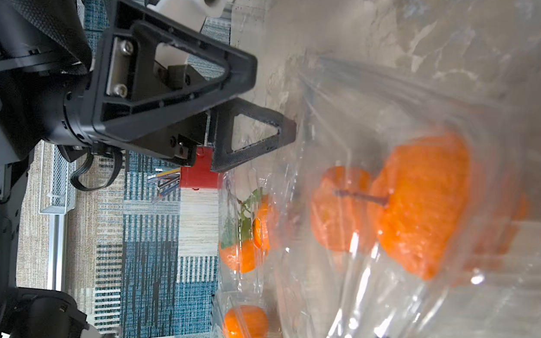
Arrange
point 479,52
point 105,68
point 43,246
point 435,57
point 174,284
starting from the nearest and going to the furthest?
1. point 105,68
2. point 479,52
3. point 435,57
4. point 43,246
5. point 174,284

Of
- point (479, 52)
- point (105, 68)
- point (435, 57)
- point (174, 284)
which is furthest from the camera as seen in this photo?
point (174, 284)

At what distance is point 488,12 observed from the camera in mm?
162

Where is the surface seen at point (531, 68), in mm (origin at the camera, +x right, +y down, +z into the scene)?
(116, -41, 144)

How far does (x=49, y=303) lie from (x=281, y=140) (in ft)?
1.164

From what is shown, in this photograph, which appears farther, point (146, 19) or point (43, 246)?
point (43, 246)

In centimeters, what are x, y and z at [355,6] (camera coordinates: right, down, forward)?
(7.2, -13.1, 26.6)

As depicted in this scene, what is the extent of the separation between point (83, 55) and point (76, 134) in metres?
0.056

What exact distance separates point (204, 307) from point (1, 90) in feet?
2.469

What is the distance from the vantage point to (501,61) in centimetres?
15.6

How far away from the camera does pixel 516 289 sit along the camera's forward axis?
14.2 centimetres

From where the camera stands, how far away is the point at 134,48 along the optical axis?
0.149 metres

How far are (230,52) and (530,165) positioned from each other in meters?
0.145

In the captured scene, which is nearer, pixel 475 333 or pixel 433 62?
pixel 475 333

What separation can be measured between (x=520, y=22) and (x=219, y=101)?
0.145 meters

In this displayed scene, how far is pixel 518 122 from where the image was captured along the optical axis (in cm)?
14.6

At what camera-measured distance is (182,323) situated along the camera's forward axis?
2.604 feet

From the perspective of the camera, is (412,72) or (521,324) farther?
(412,72)

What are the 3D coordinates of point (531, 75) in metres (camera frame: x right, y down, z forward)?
(0.116, -0.039, 0.144)

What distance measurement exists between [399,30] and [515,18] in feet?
0.245

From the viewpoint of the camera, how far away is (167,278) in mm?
772

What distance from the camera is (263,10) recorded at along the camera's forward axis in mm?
503

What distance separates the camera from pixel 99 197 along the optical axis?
27.57 inches
